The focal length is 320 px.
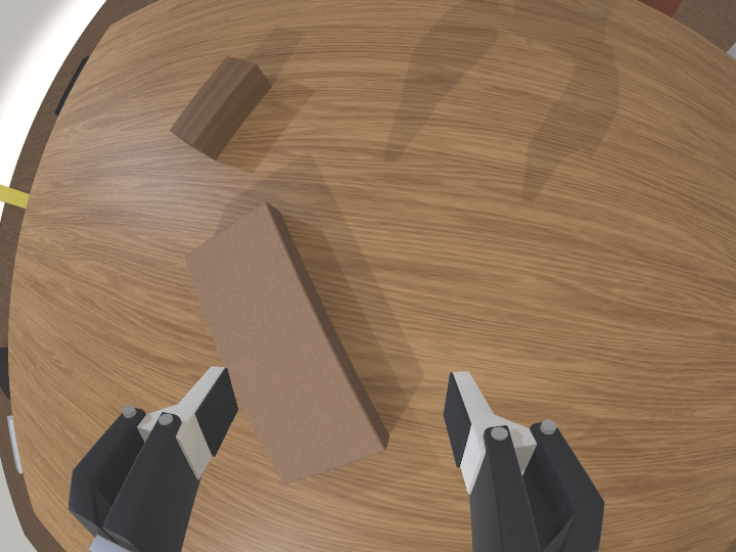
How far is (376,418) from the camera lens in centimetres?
15.8

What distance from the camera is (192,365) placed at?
0.615ft

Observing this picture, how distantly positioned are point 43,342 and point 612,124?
1.892 ft

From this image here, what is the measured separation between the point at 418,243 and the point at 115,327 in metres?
0.245

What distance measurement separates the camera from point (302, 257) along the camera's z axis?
18.3 centimetres

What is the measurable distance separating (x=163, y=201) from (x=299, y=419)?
0.617 ft

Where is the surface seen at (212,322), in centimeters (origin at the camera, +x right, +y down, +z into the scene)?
(-8.8, 2.6, 16.5)

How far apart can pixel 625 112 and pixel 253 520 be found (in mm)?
396

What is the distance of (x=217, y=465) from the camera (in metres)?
0.177

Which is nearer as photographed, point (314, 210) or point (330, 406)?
point (330, 406)

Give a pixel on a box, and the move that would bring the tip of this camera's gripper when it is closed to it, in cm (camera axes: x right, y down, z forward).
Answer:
(282,349), offset (-3.2, -0.5, 5.0)

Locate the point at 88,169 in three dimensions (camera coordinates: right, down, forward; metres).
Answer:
(-0.299, -0.114, 0.237)

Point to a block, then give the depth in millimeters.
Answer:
(221, 106), 177 millimeters

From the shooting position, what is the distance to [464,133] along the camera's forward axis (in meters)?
0.177

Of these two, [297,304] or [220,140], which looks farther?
[220,140]

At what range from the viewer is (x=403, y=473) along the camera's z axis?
159 mm

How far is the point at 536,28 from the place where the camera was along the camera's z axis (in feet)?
0.582

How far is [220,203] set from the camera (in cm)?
19.7
